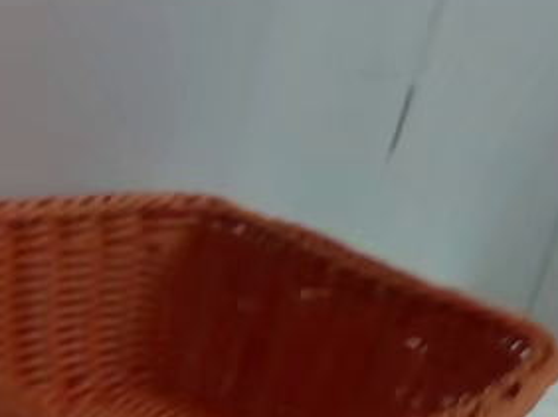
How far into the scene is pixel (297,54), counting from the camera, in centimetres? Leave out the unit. 67.4
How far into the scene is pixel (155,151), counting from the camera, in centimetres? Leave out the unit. 60.5
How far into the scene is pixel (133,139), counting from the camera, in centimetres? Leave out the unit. 58.9
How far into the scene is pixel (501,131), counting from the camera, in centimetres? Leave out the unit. 91.9
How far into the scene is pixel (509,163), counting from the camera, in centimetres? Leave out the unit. 95.2
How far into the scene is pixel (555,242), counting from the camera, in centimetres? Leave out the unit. 108.9
